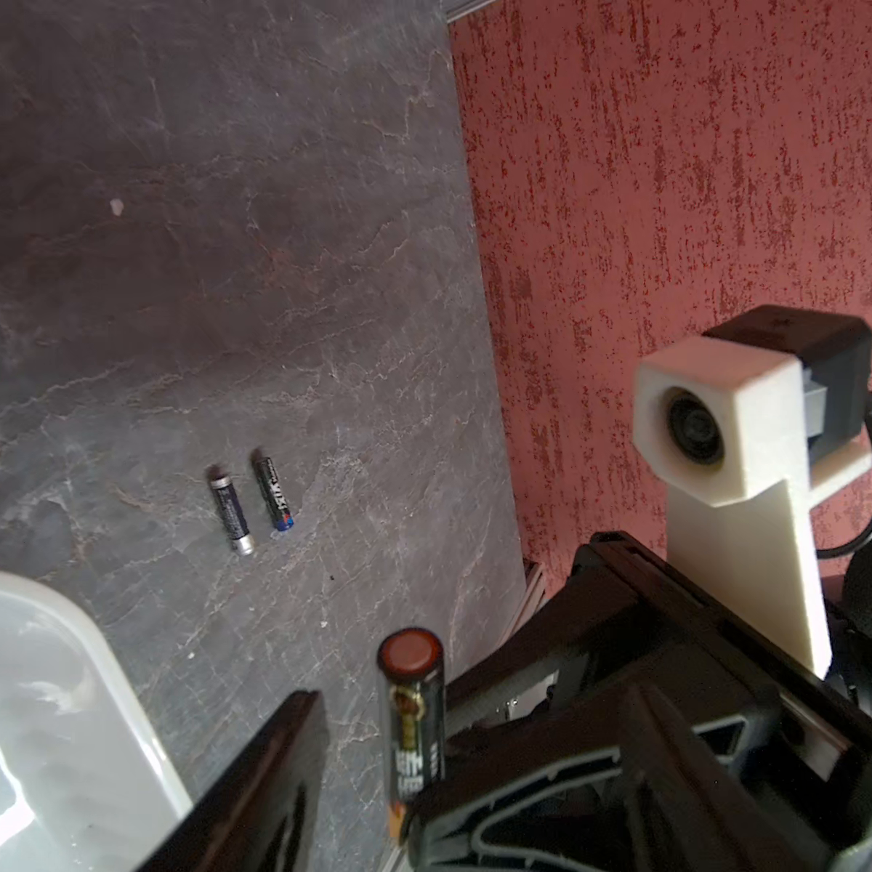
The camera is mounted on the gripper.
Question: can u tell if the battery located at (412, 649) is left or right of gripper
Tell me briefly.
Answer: The lateral correction needed for the battery located at (412, 649) is to the left.

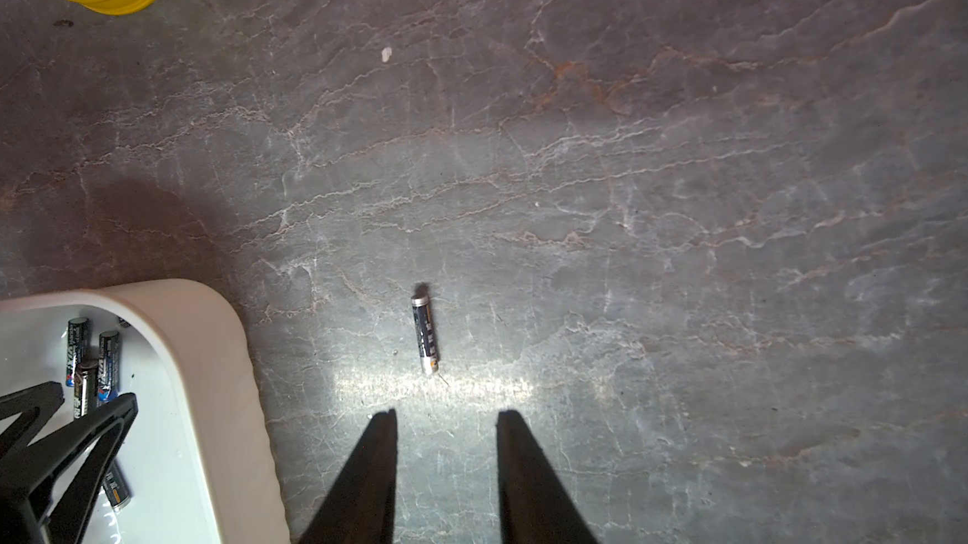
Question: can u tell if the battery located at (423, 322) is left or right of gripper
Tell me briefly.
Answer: The lateral correction needed for the battery located at (423, 322) is to the left.

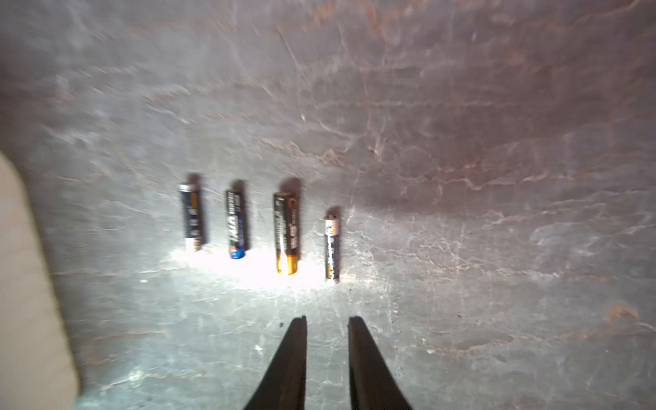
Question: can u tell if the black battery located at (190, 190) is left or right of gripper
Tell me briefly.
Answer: The lateral correction needed for the black battery located at (190, 190) is to the left.

